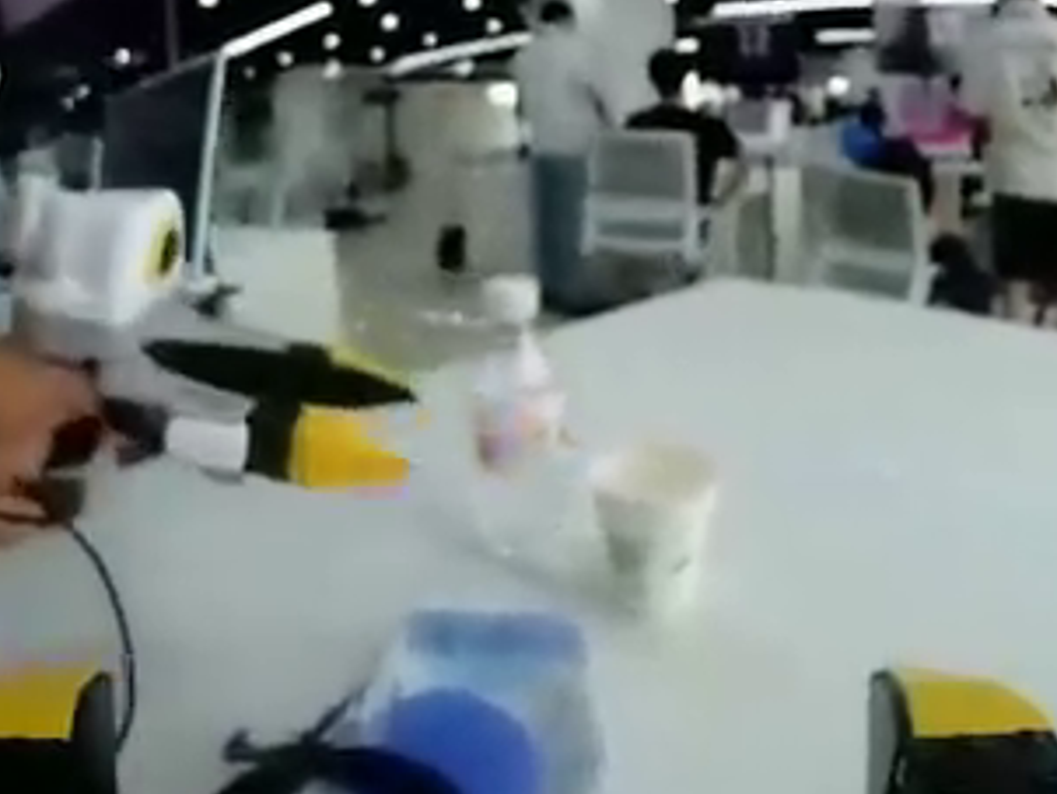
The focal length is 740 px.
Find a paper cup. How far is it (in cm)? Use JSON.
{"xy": [656, 487], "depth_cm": 40.3}
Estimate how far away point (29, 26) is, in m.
0.803
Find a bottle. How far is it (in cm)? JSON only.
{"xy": [523, 463], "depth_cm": 45.0}
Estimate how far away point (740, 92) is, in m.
3.354
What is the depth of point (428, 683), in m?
0.345
